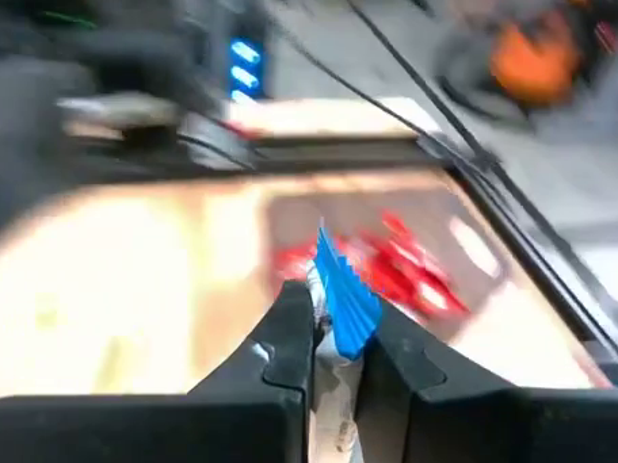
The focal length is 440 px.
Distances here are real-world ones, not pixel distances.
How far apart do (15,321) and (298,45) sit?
127.36 inches

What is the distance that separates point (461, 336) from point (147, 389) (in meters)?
0.276

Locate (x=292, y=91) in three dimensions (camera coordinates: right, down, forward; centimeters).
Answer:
(-10.1, -82.1, 258.2)

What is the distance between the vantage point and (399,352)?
2.82 inches

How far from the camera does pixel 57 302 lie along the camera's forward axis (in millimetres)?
377

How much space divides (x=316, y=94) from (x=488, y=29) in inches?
56.61

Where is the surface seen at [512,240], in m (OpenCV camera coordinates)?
(0.234, 0.010, 0.514)

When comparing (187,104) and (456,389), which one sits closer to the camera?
(456,389)

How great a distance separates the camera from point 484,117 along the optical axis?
2.778m

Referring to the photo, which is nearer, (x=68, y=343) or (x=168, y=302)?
(x=68, y=343)

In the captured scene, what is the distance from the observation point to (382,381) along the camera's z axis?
74 mm

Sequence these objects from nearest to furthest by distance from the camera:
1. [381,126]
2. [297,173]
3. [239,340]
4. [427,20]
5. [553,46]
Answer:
[239,340], [297,173], [381,126], [553,46], [427,20]

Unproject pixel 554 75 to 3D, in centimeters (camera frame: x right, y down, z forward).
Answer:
(151.0, -96.2, 274.3)

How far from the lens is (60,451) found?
3.5cm

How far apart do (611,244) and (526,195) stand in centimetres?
41.2

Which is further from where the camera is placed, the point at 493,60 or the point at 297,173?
the point at 493,60

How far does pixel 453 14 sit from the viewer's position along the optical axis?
3.536 metres

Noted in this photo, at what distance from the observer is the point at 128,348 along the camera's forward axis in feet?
1.164

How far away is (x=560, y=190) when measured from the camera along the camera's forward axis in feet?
7.346

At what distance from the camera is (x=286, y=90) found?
2.586 m

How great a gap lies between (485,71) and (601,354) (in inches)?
120.58

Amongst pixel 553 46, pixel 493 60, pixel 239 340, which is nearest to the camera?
pixel 239 340

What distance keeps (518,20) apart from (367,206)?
9.736 feet
